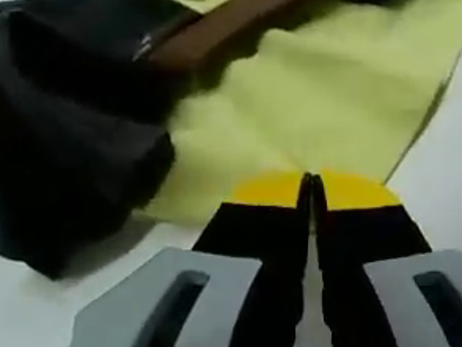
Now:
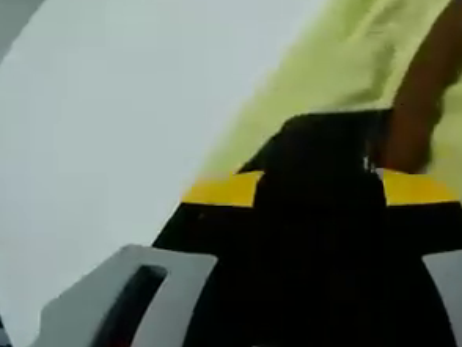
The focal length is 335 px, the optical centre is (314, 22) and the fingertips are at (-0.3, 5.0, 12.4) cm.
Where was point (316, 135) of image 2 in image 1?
out of view
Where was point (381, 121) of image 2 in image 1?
[186, 19]
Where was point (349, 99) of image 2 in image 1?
out of view
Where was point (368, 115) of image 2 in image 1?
[177, 7]
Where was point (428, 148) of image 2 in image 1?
[221, 72]
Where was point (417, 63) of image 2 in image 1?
out of view
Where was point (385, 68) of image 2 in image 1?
out of view
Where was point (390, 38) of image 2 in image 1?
out of view
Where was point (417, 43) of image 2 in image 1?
out of view
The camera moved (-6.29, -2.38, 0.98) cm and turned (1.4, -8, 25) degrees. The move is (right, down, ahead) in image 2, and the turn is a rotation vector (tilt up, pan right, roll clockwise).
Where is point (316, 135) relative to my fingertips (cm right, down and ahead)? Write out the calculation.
Same point in image 1: out of view, so can't triangulate
Depth by eye: about 12.5 cm
Right of the camera: about 0.1 cm
Down from the camera: about 4.4 cm
Offset = (right, down, depth) - fingertips = (0.1, 4.4, 12.5) - (-0.3, 5.0, 12.4) = (0.4, -0.6, 0.1) cm
Between the fingers? yes
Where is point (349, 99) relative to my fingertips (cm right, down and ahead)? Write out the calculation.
Same point in image 1: out of view, so can't triangulate
Depth by eye: about 15.5 cm
Right of the camera: about 1.7 cm
Down from the camera: about 3.7 cm
Offset = (right, down, depth) - fingertips = (1.7, 3.7, 15.5) - (-0.3, 5.0, 12.4) = (2.0, -1.3, 3.1) cm
Between the fingers? no
